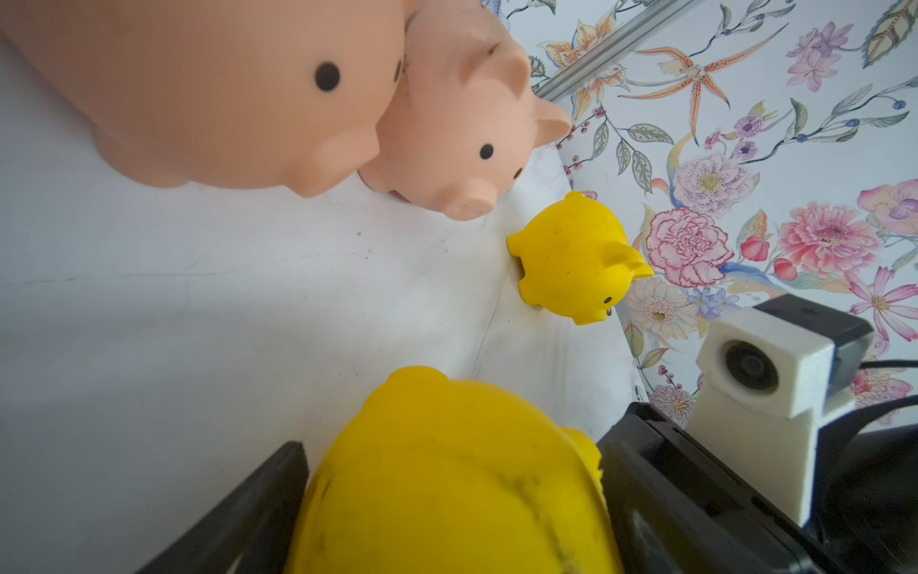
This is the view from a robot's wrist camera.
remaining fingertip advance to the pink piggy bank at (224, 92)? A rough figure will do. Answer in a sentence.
Along the gripper's pointing direction, the pink piggy bank at (224, 92) lies ahead of the fingertips by 2cm.

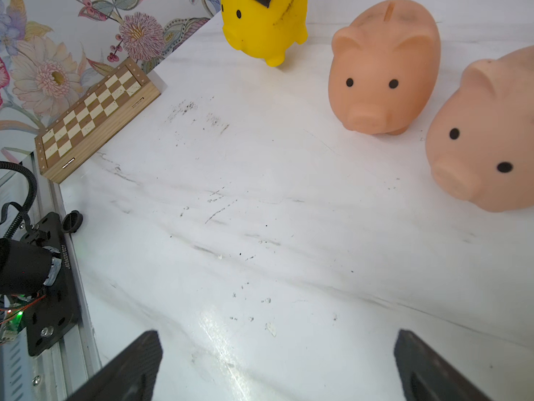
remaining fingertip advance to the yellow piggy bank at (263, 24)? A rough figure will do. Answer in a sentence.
Along the gripper's pointing direction, the yellow piggy bank at (263, 24) lies ahead of the fingertips by 28cm.

